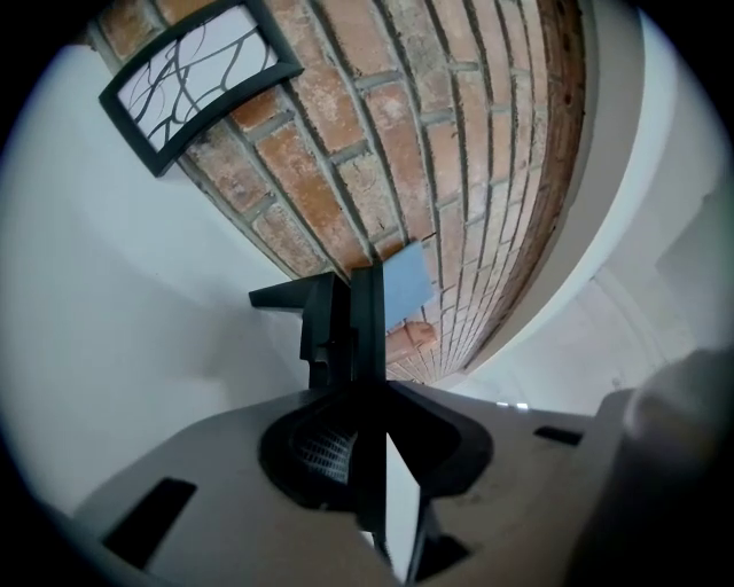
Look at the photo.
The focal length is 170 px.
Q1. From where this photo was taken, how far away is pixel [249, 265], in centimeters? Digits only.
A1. 18.0

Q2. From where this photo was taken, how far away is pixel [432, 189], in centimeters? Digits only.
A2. 21.5

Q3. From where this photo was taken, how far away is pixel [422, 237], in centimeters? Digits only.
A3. 27.5

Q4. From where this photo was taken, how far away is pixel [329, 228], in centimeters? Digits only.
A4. 21.5

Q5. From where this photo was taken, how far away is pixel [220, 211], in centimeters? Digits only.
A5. 14.9

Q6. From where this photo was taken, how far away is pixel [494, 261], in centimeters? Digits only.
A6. 40.6

